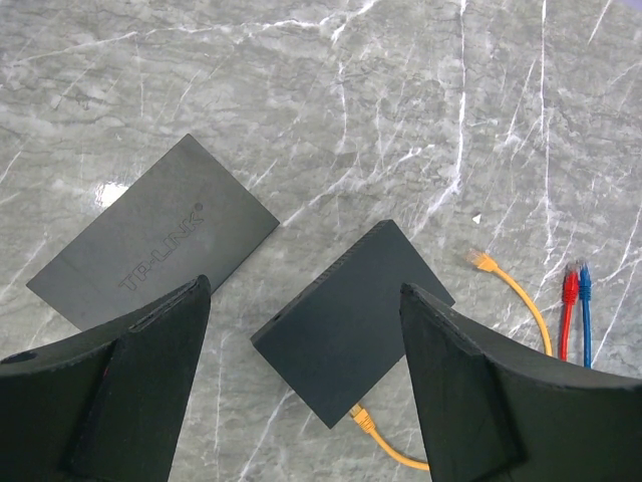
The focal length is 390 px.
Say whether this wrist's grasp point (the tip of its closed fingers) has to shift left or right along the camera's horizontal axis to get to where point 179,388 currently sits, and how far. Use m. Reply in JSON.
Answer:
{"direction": "left", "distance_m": 0.037}

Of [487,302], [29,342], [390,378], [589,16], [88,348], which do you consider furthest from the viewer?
[589,16]

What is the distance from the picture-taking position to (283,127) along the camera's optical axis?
345mm

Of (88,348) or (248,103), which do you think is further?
(248,103)

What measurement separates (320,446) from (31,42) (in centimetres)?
40.4

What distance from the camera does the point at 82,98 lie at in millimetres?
305

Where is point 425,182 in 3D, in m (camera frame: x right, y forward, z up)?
(0.103, 0.380, 0.059)

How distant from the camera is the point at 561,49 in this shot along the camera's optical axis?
0.42 meters

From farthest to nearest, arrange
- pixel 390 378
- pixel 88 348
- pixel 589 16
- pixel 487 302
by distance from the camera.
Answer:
pixel 589 16
pixel 487 302
pixel 390 378
pixel 88 348

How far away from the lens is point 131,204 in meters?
0.29

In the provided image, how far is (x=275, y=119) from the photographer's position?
34.3cm

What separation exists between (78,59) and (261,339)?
0.26 m

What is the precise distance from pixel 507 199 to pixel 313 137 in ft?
0.69

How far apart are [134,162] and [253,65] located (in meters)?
0.13

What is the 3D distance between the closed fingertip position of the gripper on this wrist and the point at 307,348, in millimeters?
186

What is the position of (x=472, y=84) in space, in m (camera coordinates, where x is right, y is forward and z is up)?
(0.155, 0.395, 0.161)

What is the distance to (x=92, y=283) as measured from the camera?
28.4 centimetres

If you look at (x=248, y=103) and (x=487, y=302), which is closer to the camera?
(x=248, y=103)

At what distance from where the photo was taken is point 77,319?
0.923 ft

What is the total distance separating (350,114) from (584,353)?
0.35 meters

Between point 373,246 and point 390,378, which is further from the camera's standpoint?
point 390,378

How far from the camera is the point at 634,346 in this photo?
17.55 inches

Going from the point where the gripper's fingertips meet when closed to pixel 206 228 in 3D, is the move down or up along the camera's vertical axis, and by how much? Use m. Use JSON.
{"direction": "up", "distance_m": 0.029}

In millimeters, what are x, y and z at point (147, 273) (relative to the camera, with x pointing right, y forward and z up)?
(-129, 293, -23)

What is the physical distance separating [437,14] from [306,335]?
0.34m

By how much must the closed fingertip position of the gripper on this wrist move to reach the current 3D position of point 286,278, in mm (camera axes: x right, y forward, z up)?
(-23, 195, -13)

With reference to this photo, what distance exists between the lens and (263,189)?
0.34 m
